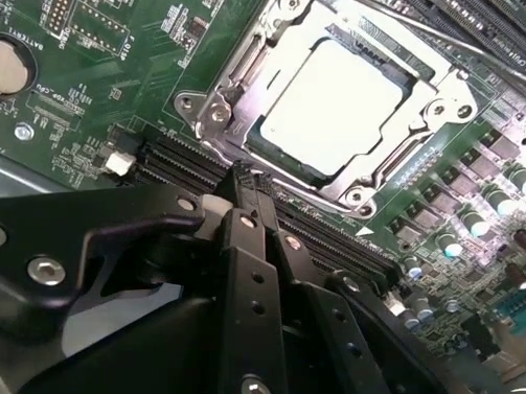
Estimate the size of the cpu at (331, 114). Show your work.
True span ≈ 4.3 cm
Endpoints: (299, 160), (369, 62)
Span in the image = √((369 − 299)² + (160 − 62)²) = 120 px
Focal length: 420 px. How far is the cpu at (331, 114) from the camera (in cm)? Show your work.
Depth = focal length × true span ÷ span in the image = 420 × 4.3 ÷ 120 = 15.1 cm
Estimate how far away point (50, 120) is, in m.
0.169
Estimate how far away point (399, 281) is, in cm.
20.1
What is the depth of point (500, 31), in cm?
14.3
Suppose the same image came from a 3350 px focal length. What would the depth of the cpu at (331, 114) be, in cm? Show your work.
Depth = focal length × true span ÷ span in the image = 3350 × 4.3 ÷ 120 = 120.0 cm
